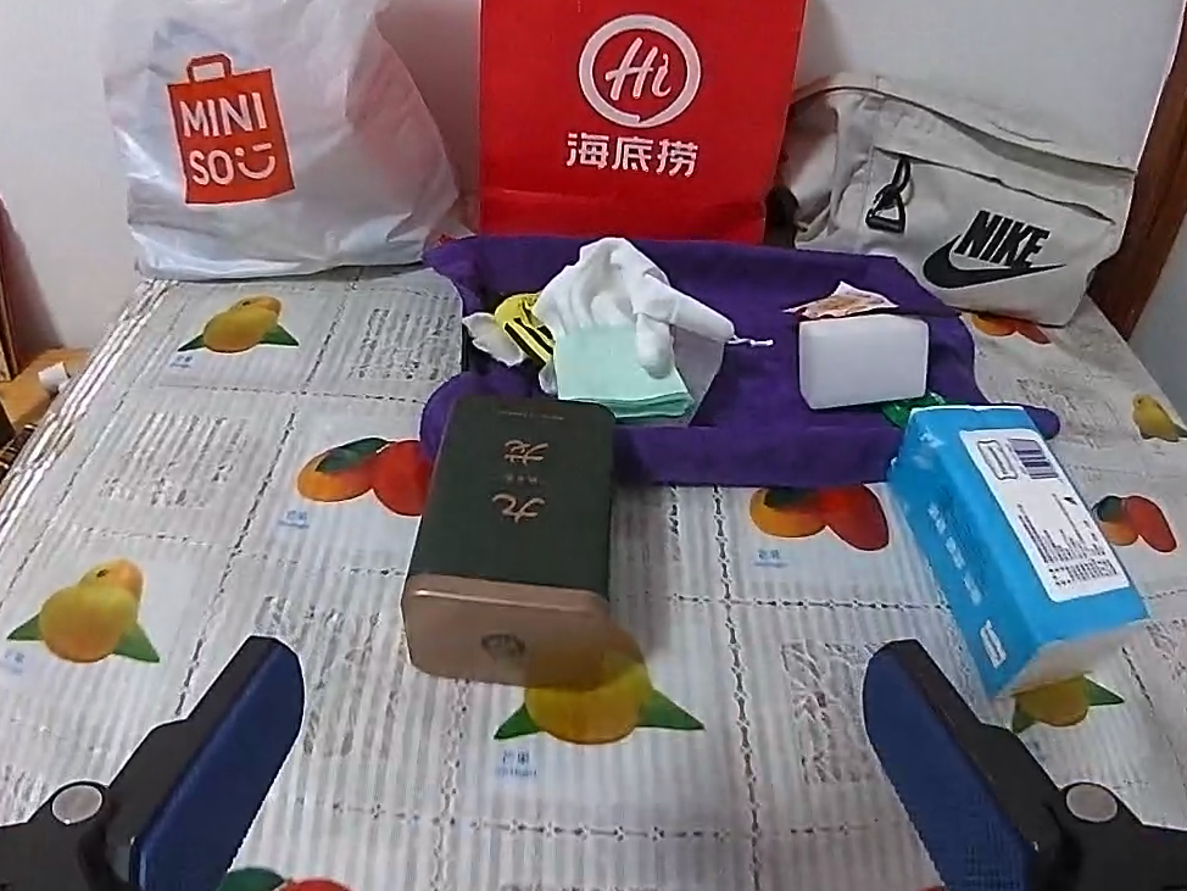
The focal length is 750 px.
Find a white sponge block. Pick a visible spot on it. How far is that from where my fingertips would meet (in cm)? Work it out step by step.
Where the fingertips would meet: pixel (583, 635), depth ~ 13.1 cm
White sponge block: pixel (850, 361), depth ~ 43.3 cm
Ahead = object depth - fingertip depth = 43.3 - 13.1 = 30.2 cm
Right of the fingertips ~ 16.1 cm
Down from the fingertips ~ -8.3 cm
Straight-line distance = sqrt(ahead**2 + right**2 + down**2) = sqrt(30.2**2 + 16.1**2 + (-8.3)**2) = 35.2 cm
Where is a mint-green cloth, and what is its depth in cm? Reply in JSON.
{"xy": [598, 367], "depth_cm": 40.1}
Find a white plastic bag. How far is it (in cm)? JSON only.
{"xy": [280, 146], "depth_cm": 42.2}
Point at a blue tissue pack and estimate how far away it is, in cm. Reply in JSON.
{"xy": [1038, 592], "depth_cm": 29.8}
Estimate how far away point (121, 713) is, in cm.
26.9
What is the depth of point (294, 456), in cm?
39.4
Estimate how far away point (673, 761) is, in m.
0.290
